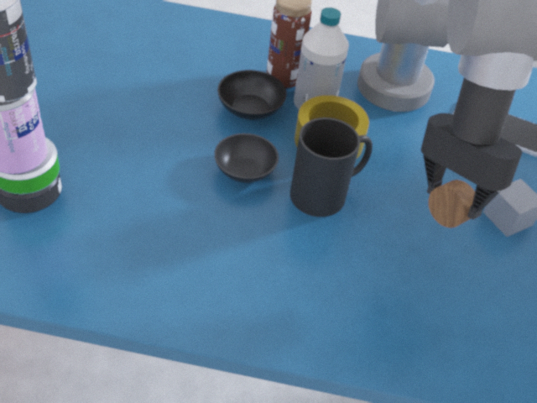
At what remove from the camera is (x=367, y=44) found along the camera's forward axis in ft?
4.036

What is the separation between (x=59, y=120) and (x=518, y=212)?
2.215 feet

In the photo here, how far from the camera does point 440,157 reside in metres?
0.773

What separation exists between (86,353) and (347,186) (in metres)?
0.887

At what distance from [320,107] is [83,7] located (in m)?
0.499

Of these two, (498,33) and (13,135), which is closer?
(498,33)

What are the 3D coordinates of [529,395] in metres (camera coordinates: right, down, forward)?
(0.301, 0.224, 0.784)

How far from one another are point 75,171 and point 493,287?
1.939ft

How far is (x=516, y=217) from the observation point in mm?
916

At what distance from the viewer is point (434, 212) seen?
2.683 feet

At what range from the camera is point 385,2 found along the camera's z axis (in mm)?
1015

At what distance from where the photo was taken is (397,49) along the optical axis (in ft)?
3.455

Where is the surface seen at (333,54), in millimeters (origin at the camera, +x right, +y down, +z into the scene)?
(96, -216, 999)

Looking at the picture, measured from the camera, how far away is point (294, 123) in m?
1.065

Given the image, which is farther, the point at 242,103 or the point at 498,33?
the point at 242,103

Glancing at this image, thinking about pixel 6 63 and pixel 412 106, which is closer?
pixel 6 63

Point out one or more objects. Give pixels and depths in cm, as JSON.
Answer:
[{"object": "cylinder", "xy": [451, 203], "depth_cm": 79.3}, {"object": "cube", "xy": [513, 208], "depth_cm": 91.5}]

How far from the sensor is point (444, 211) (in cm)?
80.5
